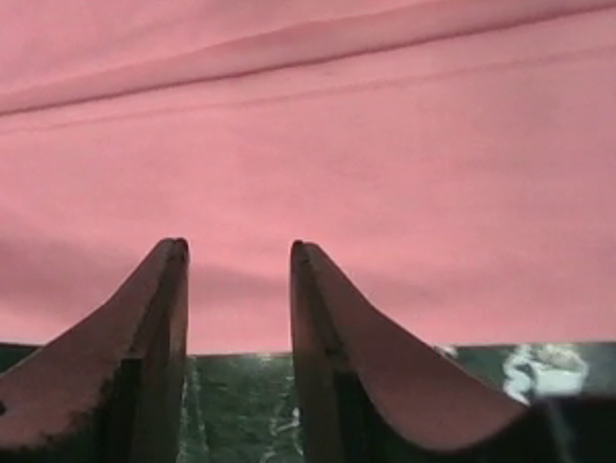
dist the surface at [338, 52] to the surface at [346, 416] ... 17 cm
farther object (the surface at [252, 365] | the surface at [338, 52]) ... The surface at [252, 365]
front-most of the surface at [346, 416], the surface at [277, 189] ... The surface at [346, 416]
